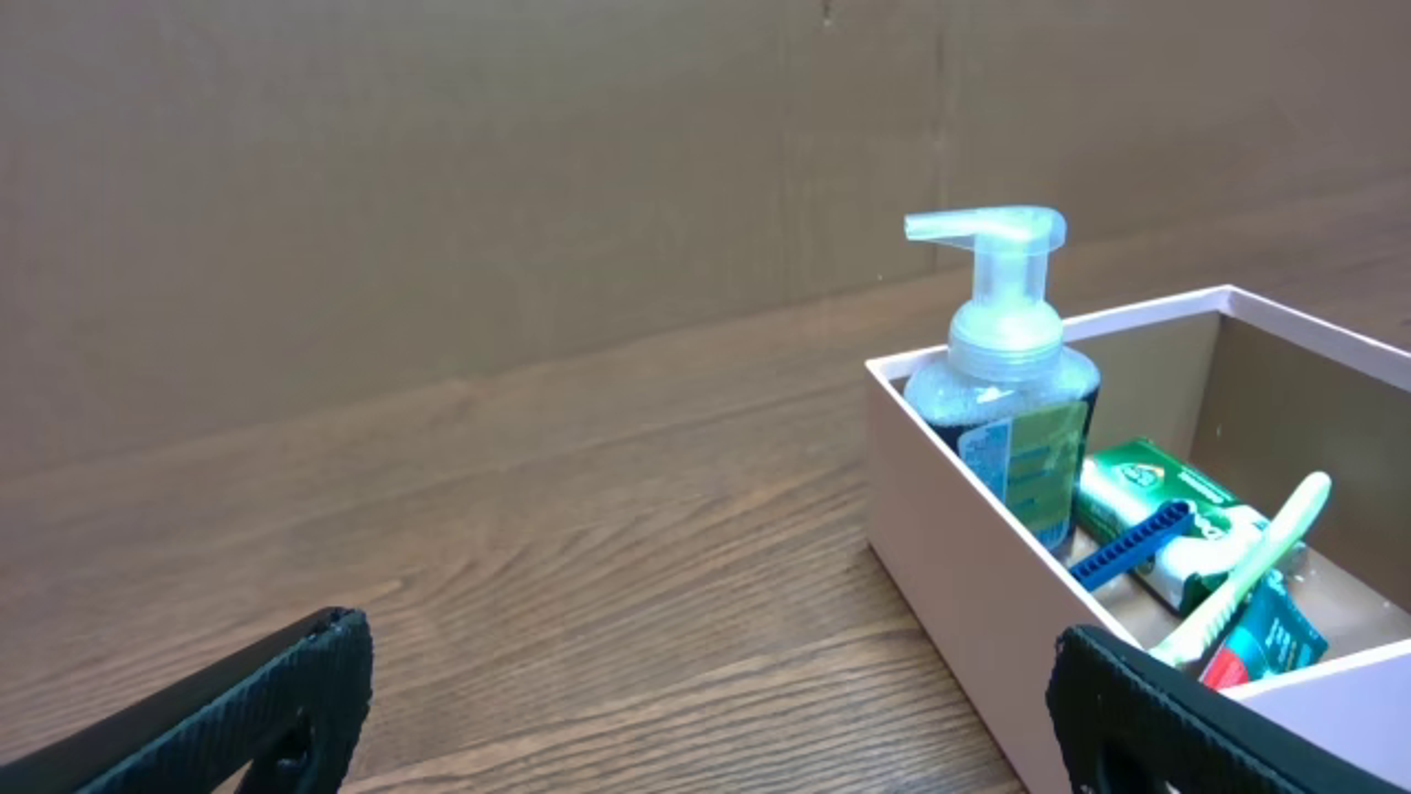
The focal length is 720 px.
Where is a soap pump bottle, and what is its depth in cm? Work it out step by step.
Pixel: (1002, 395)
Opposite edges: (911, 377), (1099, 380)
Size in the image = sqrt((1099 - 911)^2 + (380 - 377)^2) = 188 px
True size: about 7.5 cm
Depth = focal length * true size / size in the image = 720 * 7.5 / 188 = 28.7 cm
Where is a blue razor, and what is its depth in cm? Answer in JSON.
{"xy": [1134, 548], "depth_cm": 29.6}
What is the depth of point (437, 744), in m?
0.293
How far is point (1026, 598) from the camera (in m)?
0.215
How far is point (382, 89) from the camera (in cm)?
50.1
